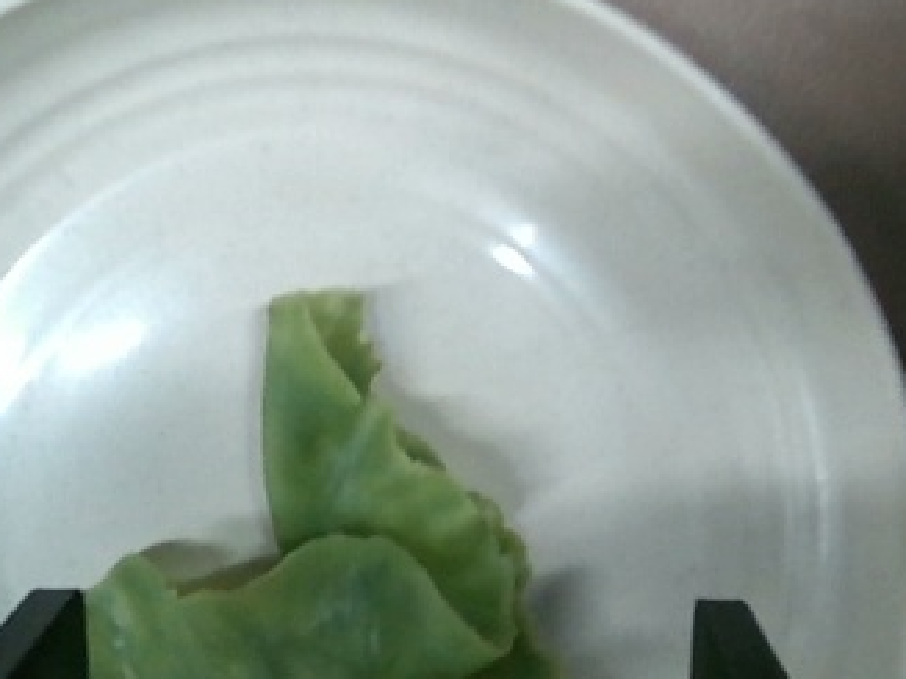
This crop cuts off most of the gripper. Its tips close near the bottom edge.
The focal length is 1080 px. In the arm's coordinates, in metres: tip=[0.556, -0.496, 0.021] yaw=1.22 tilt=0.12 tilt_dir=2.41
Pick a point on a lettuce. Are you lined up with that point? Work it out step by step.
Lettuce: pixel (339, 677)
Going straight down, the gripper lands at: (390, 650)
Error right in the image ≈ -0.008 m
Error up in the image ≈ -0.004 m
Image right, in the arm's axes = (cos(yaw), sin(yaw)) = (cos(1.22), sin(1.22)) = (0.344, 0.939)
Image up, in the arm's axes = (-sin(yaw), cos(yaw)) = (-0.939, 0.344)
Move = error right * image right + error up * image up = -0.008 * (0.344, 0.939) + (-0.004) * (-0.939, 0.344) = (0.001, -0.009) m
Target = tip + move = (0.556, -0.496) + (0.001, -0.009) = (0.557, -0.505) m
Distance to move = sqrt(0.001^2 + (-0.009)^2) = 0.009 m
Lined up (within 0.02 m)? 0.009 < 0.02, so yes
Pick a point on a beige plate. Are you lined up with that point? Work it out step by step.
Beige plate: pixel (120, 209)
Going straight down, the gripper lands at: (390, 650)
Error right in the image ≈ -0.045 m
Error up in the image ≈ 0.070 m
Image right, in the arm's axes = (cos(yaw), sin(yaw)) = (cos(1.22), sin(1.22)) = (0.344, 0.939)
Image up, in the arm's axes = (-sin(yaw), cos(yaw)) = (-0.939, 0.344)
Move = error right * image right + error up * image up = -0.045 * (0.344, 0.939) + 0.070 * (-0.939, 0.344) = (-0.081, -0.018) m
Target = tip + move = (0.556, -0.496) + (-0.081, -0.018) = (0.475, -0.514) m
Distance to move = sqrt((-0.081)^2 + (-0.018)^2) = 0.083 m
Lined up (within 0.02 m)? 0.083 >= 0.02, so no
